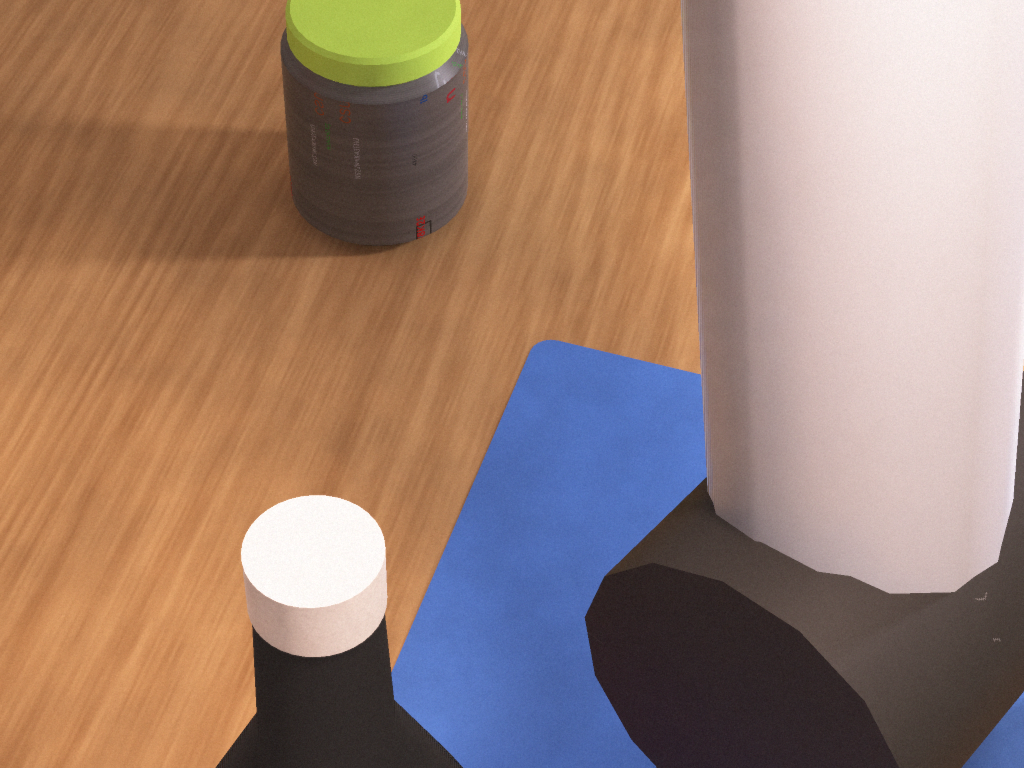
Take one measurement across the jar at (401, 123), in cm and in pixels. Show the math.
Physical size: about 7.7 cm
Opposite edges: (286, 123), (467, 123)
Size in pixels = 467 - 286 = 181 px
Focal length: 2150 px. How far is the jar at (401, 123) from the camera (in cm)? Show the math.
Depth = focal length * physical size / size in pixels = 2150 * 7.7 / 181 = 91.5 cm
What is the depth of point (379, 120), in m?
0.891
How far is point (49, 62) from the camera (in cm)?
103.4
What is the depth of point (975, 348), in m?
0.479
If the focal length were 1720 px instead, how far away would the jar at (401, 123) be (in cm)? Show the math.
Depth = focal length * physical size / size in pixels = 1720 * 7.7 / 181 = 73.2 cm
